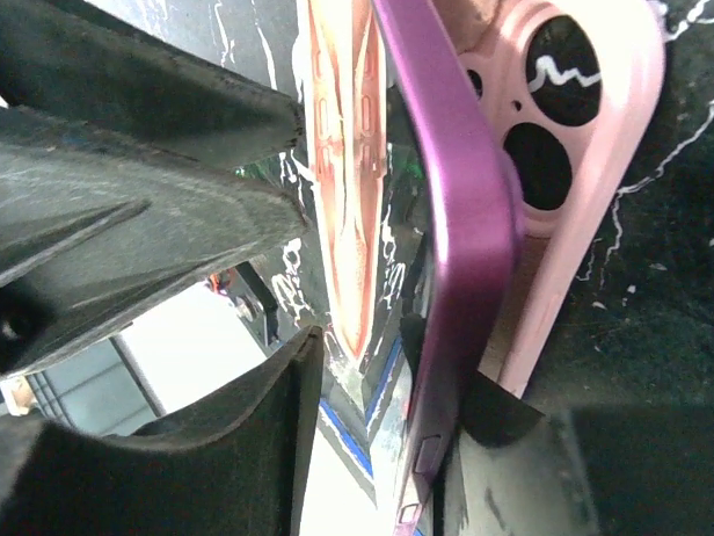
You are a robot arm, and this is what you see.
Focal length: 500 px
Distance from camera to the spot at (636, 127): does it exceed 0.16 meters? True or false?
false
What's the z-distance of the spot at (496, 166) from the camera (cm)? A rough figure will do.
6 centimeters
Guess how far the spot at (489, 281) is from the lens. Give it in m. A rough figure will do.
0.06 meters
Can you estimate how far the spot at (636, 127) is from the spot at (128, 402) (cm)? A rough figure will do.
239 centimeters
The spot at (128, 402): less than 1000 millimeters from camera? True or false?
false
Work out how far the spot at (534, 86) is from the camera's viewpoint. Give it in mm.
83 millimeters
